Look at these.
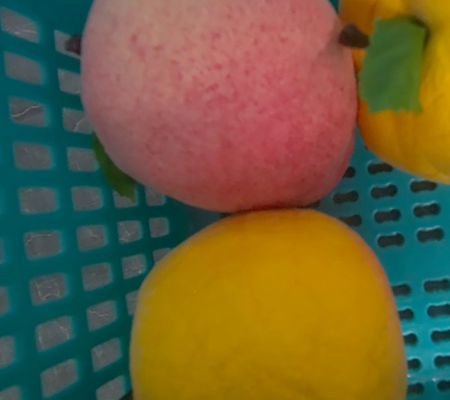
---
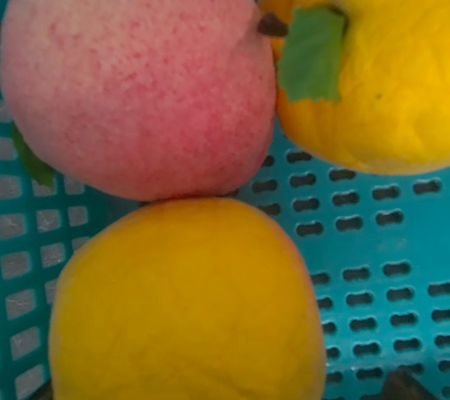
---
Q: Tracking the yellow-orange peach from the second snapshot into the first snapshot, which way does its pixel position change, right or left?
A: right
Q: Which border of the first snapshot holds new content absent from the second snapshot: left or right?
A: left
